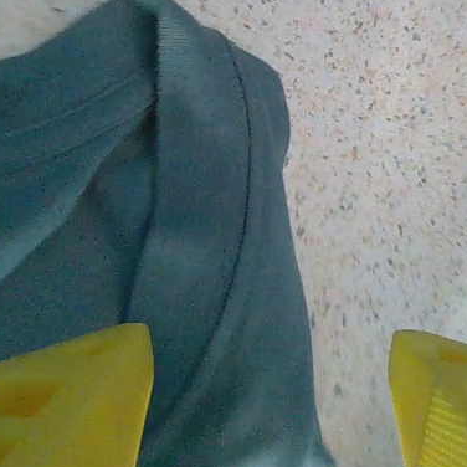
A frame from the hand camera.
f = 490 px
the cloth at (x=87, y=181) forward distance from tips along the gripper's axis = 5.9 cm
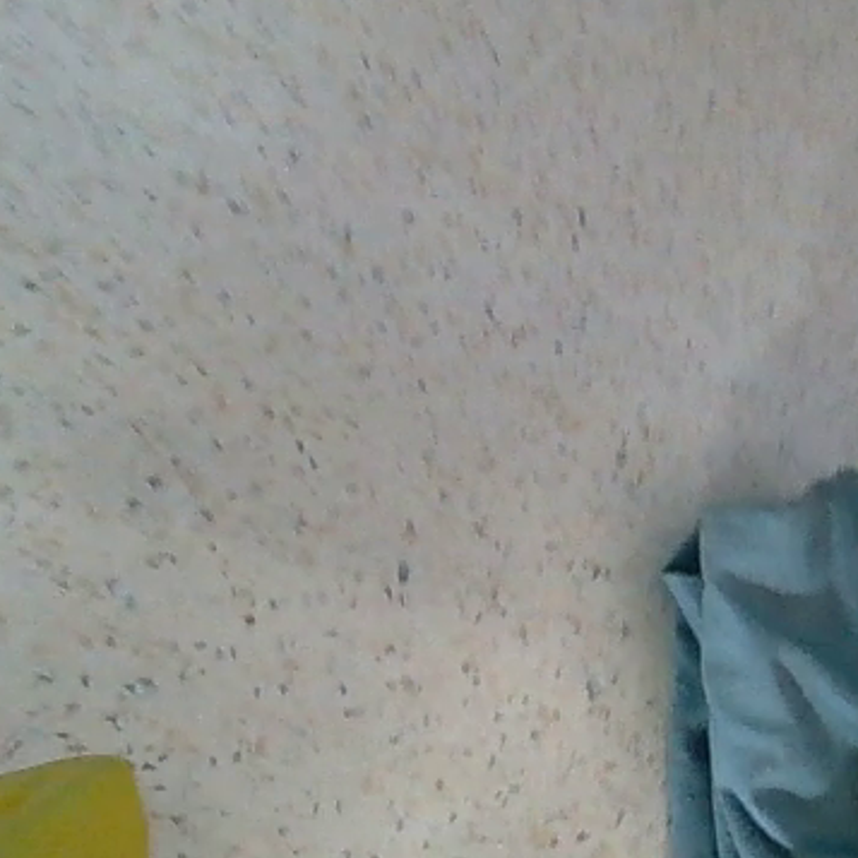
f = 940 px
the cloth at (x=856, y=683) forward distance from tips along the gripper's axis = 13.3 cm
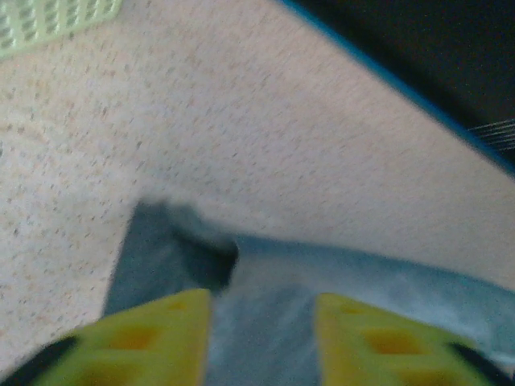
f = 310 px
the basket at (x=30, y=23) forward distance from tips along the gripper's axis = 15.5 cm
